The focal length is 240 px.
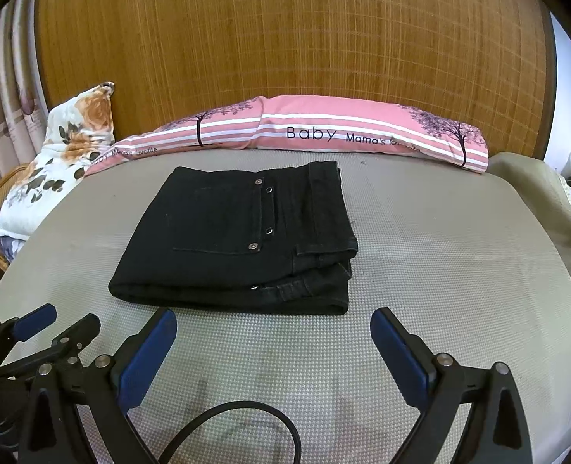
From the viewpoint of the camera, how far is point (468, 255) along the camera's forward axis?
0.254 meters

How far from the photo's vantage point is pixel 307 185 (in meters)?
0.283

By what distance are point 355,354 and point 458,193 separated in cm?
36.6

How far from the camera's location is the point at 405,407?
0.140 metres

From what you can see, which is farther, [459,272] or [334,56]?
[334,56]

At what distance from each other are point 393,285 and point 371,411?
0.132m

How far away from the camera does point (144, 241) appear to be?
0.826ft

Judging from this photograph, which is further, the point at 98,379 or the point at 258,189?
the point at 258,189

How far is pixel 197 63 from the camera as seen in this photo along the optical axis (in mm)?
508

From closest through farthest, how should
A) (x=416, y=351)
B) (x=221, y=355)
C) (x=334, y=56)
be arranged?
1. (x=416, y=351)
2. (x=221, y=355)
3. (x=334, y=56)

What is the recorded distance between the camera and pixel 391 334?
8.7 cm

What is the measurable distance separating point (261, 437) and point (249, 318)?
112 mm

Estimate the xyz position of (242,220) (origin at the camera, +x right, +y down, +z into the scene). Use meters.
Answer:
(-0.048, -0.013, 0.268)

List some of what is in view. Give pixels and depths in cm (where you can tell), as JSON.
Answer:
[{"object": "black cable", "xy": [244, 404]}, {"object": "pants", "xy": [233, 242], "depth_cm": 24.6}]

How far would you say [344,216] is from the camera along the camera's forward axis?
0.785 feet

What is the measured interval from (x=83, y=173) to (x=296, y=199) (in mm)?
691

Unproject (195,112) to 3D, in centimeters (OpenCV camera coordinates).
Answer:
(-26.3, -36.1, 61.7)

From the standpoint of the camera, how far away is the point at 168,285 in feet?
0.673
